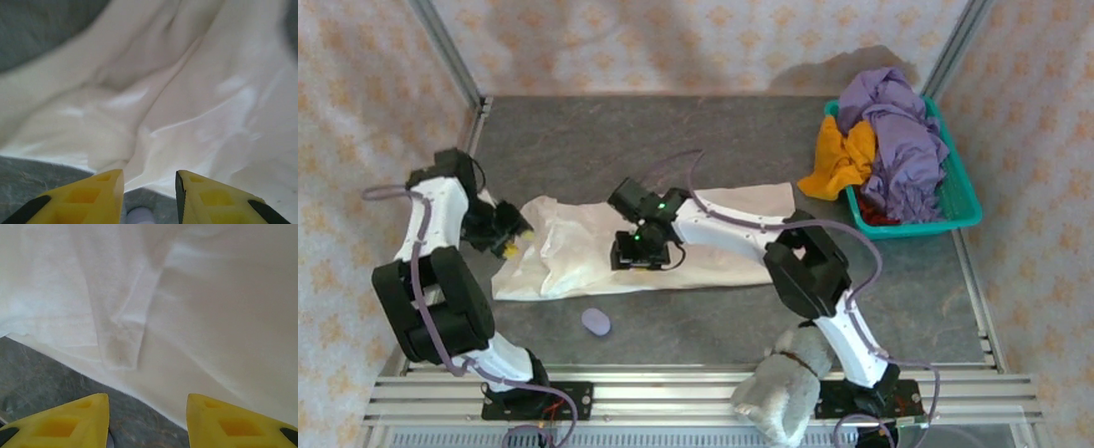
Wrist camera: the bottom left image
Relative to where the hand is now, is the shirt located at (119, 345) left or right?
Left.
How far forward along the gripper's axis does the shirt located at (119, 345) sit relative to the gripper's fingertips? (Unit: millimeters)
54 millimeters.
